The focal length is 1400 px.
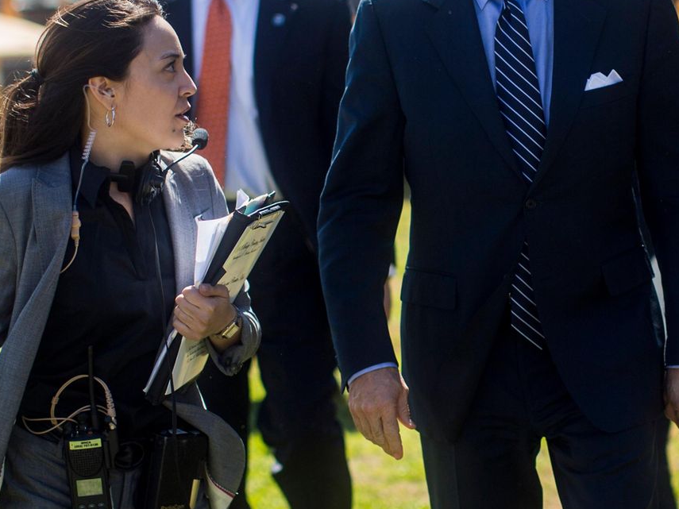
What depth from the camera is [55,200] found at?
312 cm

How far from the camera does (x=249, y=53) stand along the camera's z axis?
4676 millimetres

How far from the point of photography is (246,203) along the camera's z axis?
10.3 ft

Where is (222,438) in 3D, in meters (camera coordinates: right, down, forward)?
(-0.27, 0.43, 3.33)

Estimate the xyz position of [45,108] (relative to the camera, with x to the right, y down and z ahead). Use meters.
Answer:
(-0.66, -0.33, 3.24)

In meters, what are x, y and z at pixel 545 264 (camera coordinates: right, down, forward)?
(0.44, 0.02, 3.01)

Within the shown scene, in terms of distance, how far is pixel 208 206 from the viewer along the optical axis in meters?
3.47

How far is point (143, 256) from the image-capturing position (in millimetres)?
3275

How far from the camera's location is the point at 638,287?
10.1 feet

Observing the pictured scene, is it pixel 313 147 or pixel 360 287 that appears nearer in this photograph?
pixel 360 287

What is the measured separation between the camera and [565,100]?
118 inches

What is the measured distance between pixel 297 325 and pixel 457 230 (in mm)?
1420

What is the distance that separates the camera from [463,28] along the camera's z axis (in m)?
3.10

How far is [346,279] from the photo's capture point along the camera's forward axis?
125 inches

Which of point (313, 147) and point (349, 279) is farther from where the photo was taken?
point (313, 147)

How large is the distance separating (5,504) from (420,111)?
49.1 inches

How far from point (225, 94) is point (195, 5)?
0.36m

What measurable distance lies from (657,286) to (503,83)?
4.50 ft

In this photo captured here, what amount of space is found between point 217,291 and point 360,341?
1.11ft

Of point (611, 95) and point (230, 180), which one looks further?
point (230, 180)

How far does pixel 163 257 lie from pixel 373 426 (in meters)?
0.64
